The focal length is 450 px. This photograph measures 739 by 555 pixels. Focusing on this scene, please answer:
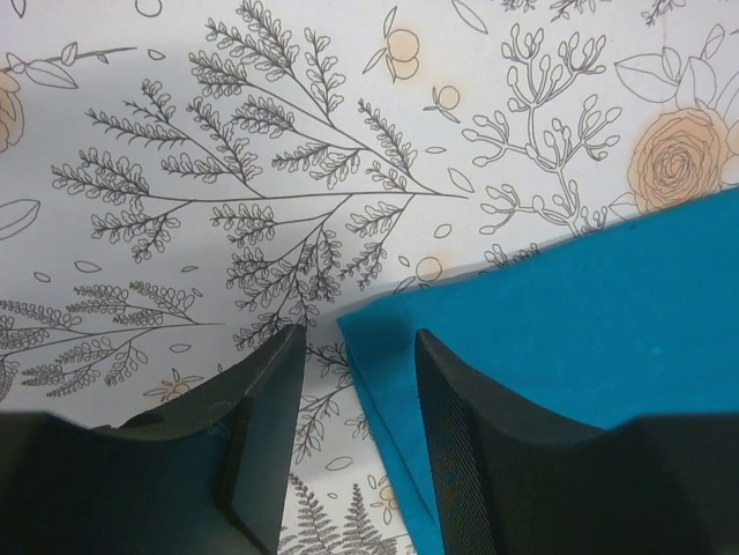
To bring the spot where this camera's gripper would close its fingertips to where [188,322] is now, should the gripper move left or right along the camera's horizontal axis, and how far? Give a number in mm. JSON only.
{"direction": "left", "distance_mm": 54}

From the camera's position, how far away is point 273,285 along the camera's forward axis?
5.76 inches

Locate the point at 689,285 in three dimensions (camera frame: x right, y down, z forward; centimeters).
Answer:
(12.9, 0.1, 17.5)

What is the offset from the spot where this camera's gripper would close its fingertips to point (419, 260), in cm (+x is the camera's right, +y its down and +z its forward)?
(2.1, -2.5, 0.3)

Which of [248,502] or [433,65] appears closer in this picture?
[248,502]

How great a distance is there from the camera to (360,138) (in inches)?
5.39

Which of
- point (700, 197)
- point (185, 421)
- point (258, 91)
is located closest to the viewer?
point (185, 421)

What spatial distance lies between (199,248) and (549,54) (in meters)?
0.123

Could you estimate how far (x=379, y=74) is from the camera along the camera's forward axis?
132mm

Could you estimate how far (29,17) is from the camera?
113 millimetres

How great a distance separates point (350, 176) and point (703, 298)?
15.0cm

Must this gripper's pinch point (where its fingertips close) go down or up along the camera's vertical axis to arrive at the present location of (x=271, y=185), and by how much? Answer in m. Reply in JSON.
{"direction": "up", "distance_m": 0.047}

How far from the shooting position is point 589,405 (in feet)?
0.606

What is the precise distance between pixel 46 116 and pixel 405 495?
0.178 m

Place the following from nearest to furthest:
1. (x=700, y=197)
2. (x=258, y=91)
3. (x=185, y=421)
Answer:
(x=185, y=421)
(x=258, y=91)
(x=700, y=197)

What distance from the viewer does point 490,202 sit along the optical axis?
0.151 metres

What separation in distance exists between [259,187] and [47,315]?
0.247 feet

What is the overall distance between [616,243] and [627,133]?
38 mm

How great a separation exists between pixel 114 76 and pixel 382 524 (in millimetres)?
185

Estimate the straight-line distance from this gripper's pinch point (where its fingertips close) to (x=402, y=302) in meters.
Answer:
0.020

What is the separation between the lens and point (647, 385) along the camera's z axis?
18.7 centimetres

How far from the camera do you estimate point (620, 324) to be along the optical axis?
0.175 m

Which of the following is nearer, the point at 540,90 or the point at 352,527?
the point at 540,90

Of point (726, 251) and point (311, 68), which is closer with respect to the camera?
point (311, 68)

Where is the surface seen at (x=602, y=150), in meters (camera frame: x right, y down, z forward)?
(0.082, -0.044, 0.152)

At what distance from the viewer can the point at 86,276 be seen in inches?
5.31

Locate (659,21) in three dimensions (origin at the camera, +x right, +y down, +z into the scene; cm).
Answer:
(9.5, -8.2, 14.2)
